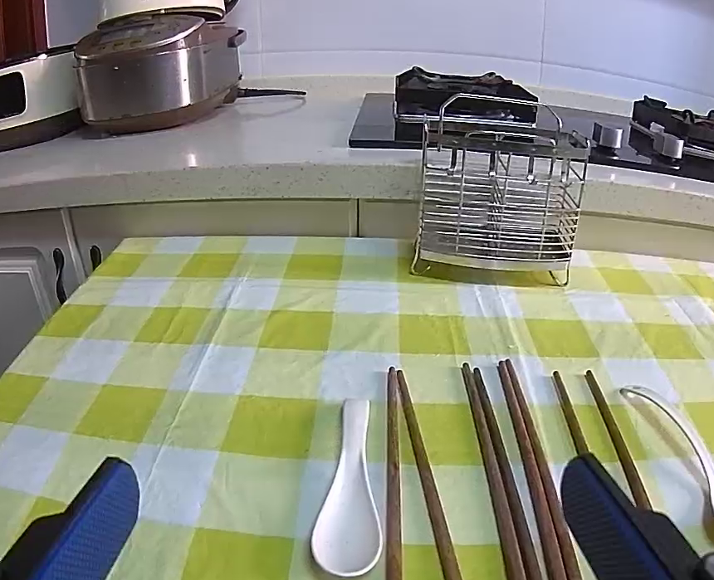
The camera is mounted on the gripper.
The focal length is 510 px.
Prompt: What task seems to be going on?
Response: Putting utensils in a rack

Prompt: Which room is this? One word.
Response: Kitchen

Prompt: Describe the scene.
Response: Wooden chopsticks and white spoons lie on a checked tablecloth, with an empty metal wire rack standing behind them. Beyond the table, a pale counter holds a rounded metallic cooker and a black gas hob. Two dark gripper fingers with blue pads show at the lower edge.

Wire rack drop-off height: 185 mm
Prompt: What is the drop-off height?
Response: 185 mm

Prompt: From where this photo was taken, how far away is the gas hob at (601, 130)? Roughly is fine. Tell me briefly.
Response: Approximately 601 millimeters.

